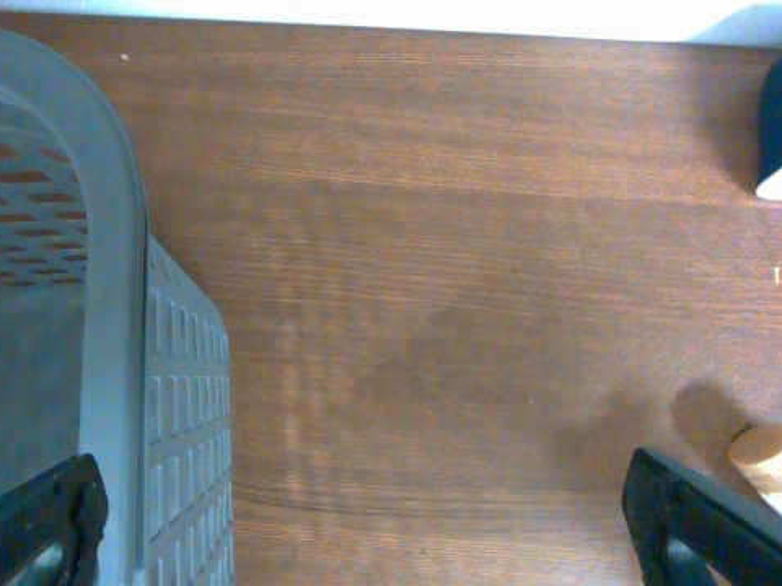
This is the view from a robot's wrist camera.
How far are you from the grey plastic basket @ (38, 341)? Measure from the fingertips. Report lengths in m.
0.43
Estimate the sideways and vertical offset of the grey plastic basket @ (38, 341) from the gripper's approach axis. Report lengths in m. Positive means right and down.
(-0.27, 0.15)
